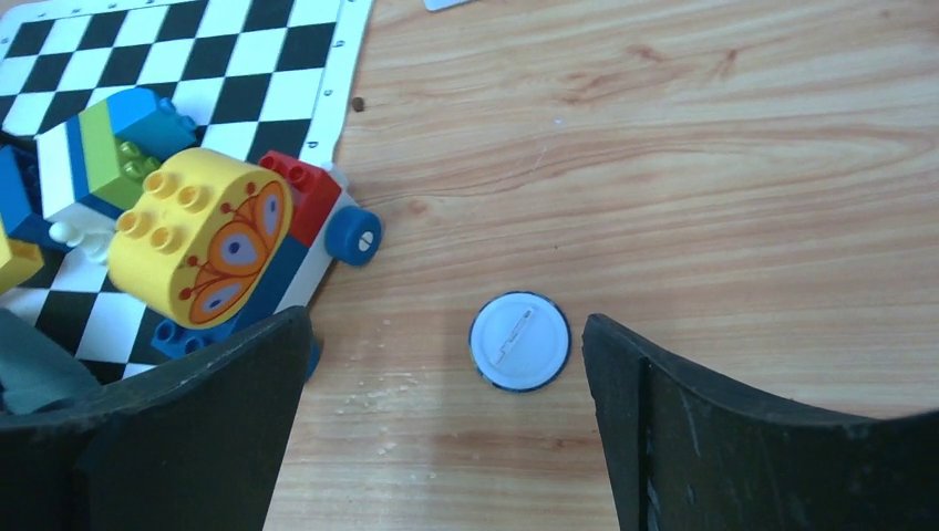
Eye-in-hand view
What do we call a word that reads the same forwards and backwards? A palindrome
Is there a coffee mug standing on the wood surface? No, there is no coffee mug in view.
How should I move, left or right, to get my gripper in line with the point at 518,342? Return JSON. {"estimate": "right"}
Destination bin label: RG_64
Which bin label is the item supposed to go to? RG_64
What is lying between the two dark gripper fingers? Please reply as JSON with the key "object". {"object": "round white disc with a dark blue rim"}
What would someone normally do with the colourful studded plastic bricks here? They are toys that are snapped together to build things.
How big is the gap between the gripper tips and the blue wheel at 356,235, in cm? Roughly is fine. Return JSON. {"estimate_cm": 8}
